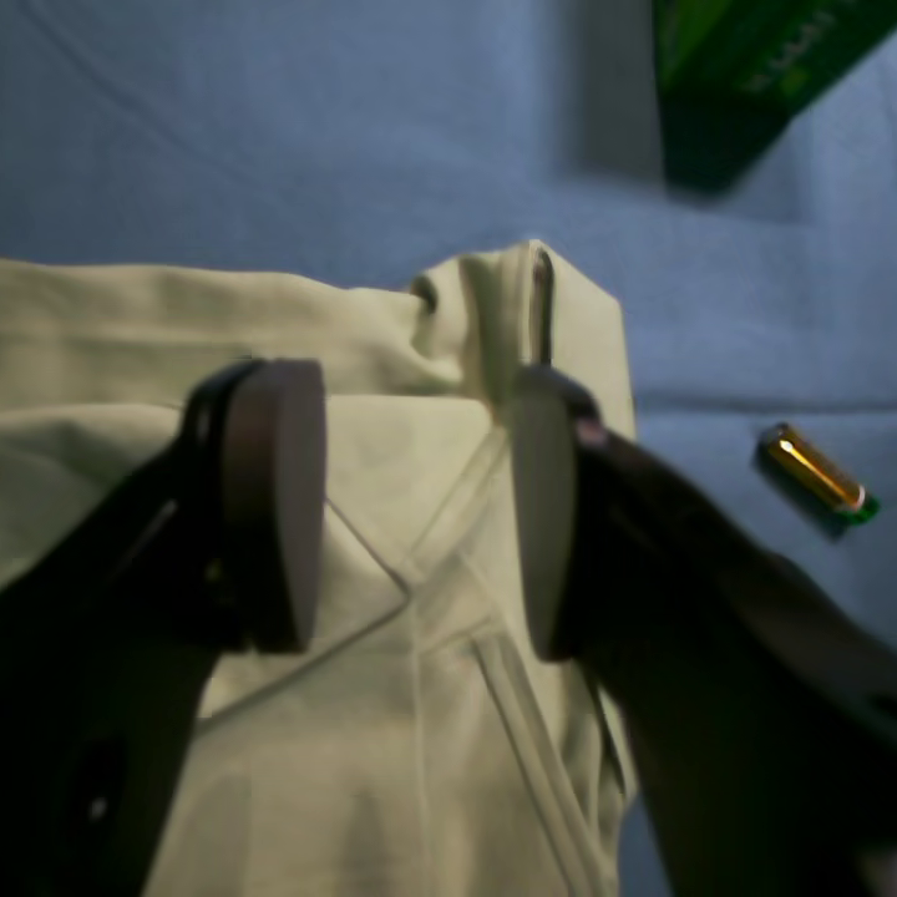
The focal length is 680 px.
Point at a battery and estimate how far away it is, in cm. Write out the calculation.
Position in the image: (806, 465)
Edge pixels: (766, 431), (869, 517)
Apparent size = √((869 - 766)² + (517 - 431)²) = 134 px
True size ≈ 5.3 cm
Depth = focal length × true size / apparent size = 680 × 5.3 / 134 = 26.9 cm
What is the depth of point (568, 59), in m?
0.28
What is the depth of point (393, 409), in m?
0.21
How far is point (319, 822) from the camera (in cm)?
19.2
